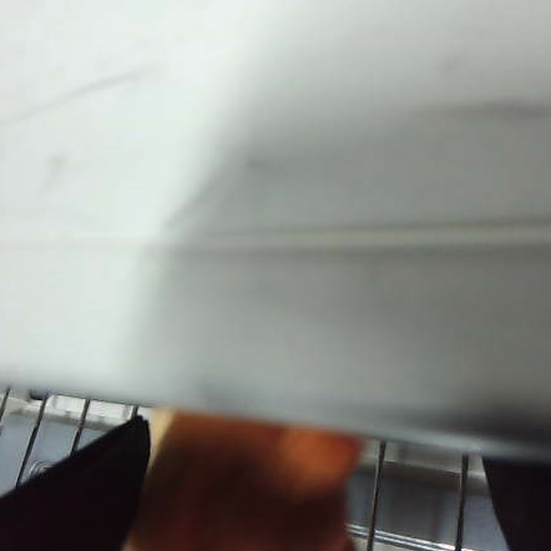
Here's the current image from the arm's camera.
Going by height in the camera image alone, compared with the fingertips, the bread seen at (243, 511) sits lower.
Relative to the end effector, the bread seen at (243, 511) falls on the left.
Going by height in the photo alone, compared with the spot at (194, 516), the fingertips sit higher.
